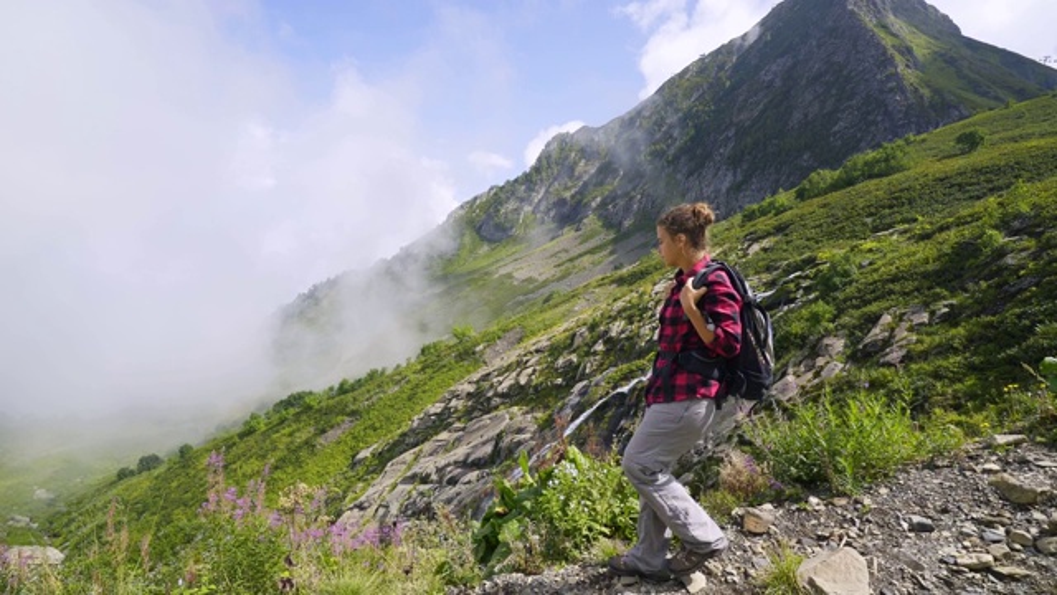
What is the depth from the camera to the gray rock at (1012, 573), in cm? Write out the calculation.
Opposite edges: (990, 569), (1033, 575)
Physical size across the view ~ 32.0 cm
Size in pixels = sqrt((1033 - 990)**2 + (575 - 569)**2) = 43 px
Focal length ~ 520 px
Distance = focal length * physical size / size in pixels = 520 * 32.0 / 43 = 387.0 cm
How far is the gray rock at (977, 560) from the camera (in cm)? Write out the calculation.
Opposite edges: (954, 561), (995, 561)
Physical size across the view ~ 31.8 cm
Size in pixels = 995 - 954 = 41 px
Distance = focal length * physical size / size in pixels = 520 * 31.8 / 41 = 403.3 cm
